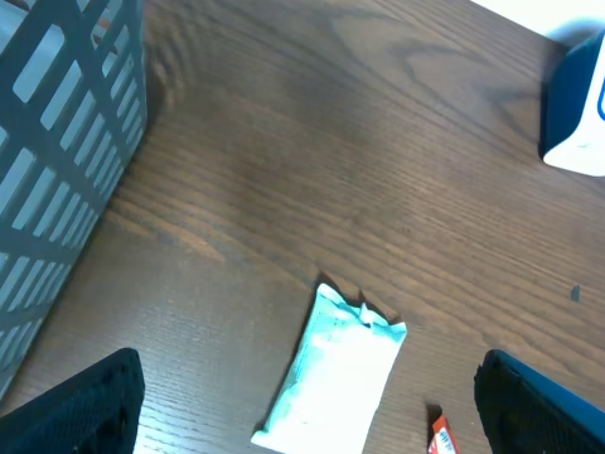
How far do you reckon point (572,255) is from point (301,358) (inches)?
approximately 11.8 inches
Quick check: how far is point (177,101) from point (101,25) (inches)?
approximately 7.7 inches
how far apart point (453,407) and point (324,92)
Report lengths in inches.
approximately 12.1 inches
